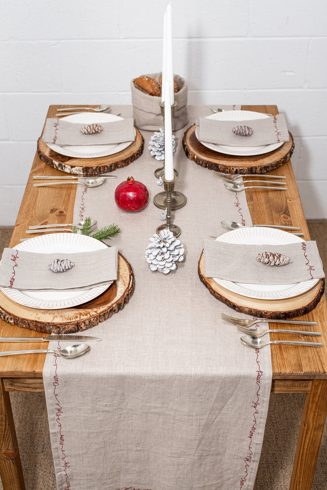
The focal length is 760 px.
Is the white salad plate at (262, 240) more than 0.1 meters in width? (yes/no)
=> yes
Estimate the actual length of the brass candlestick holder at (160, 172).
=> 0.30 meters
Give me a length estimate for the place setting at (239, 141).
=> 0.33 meters
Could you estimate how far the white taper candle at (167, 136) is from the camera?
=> 1.82 meters
